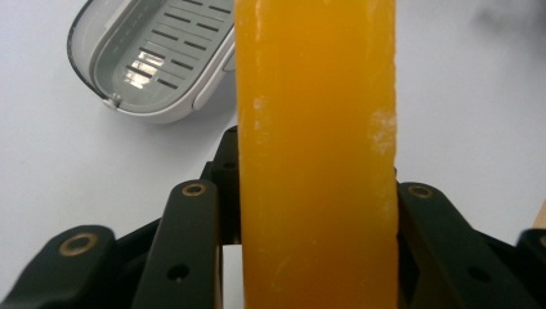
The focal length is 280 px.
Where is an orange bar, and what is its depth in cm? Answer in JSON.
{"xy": [316, 44], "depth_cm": 6.6}
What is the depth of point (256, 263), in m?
0.070
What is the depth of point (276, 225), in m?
0.069
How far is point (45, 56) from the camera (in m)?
0.227
